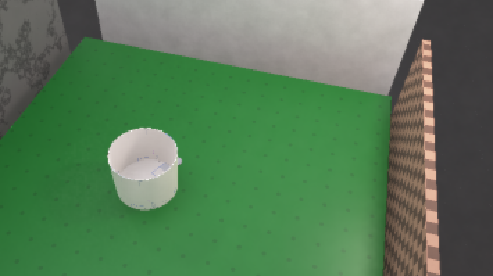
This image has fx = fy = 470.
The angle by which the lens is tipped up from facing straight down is 43 deg.
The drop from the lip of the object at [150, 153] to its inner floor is 10 cm.
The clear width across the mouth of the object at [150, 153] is 14 cm.
